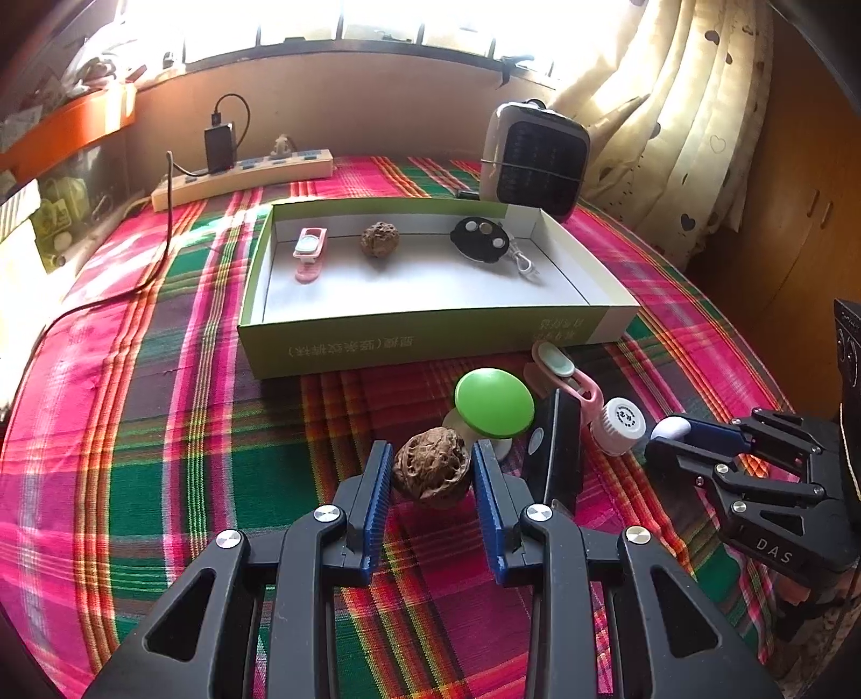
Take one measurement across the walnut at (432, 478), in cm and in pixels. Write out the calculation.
True size ≈ 2.7 cm
Endpoints: (432, 428), (432, 506)
Size in pixels = 506 - 428 = 78 px
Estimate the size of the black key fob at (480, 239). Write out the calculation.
True size ≈ 4.8 cm
Endpoints: (453, 228), (508, 251)
Size in pixels = √((508 - 453)² + (251 - 228)²) = 60 px
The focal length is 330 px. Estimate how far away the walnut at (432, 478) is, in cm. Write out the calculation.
Depth = focal length · true size / size in pixels = 330 · 2.7 / 78 = 11.4 cm
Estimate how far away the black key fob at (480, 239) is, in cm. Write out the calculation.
Depth = focal length · true size / size in pixels = 330 · 4.8 / 60 = 26.4 cm
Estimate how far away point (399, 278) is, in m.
0.224
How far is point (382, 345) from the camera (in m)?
0.156
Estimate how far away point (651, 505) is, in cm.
13.6
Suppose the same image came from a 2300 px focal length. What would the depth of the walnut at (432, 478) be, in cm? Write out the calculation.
Depth = focal length · true size / size in pixels = 2300 · 2.7 / 78 = 79.6 cm
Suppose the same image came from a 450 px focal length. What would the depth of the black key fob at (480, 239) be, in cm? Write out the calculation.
Depth = focal length · true size / size in pixels = 450 · 4.8 / 60 = 36.0 cm
